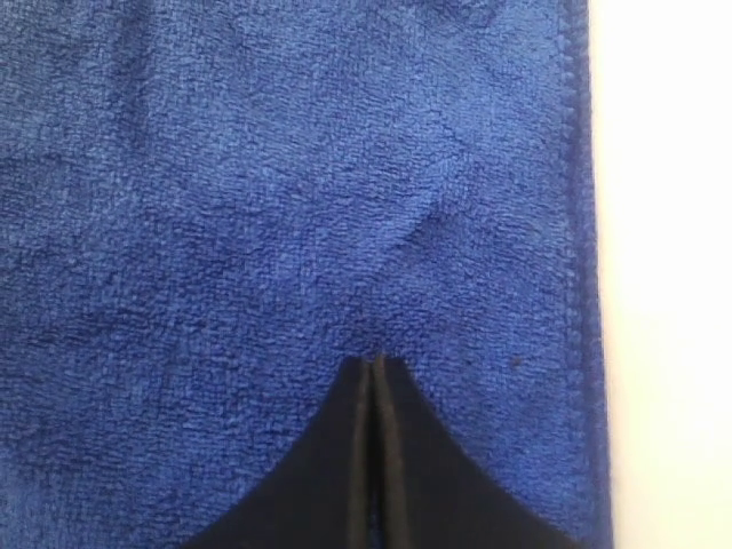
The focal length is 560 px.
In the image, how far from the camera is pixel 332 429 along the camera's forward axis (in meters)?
0.087

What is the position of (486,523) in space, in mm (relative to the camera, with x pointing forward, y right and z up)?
(63, 14, -30)

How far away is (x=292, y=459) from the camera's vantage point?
0.260 ft

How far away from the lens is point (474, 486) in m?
0.072

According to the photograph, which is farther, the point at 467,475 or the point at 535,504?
the point at 535,504

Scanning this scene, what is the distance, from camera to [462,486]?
0.072 meters

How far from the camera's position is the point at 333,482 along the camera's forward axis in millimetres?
73

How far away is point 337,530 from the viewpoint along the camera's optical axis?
0.062m

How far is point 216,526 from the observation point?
0.208 feet

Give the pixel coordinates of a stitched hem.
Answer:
(578, 229)

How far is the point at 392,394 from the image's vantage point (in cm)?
9.7

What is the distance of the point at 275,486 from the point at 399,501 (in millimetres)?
16

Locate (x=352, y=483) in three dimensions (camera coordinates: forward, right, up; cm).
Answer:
(7.3, -0.1, -3.0)
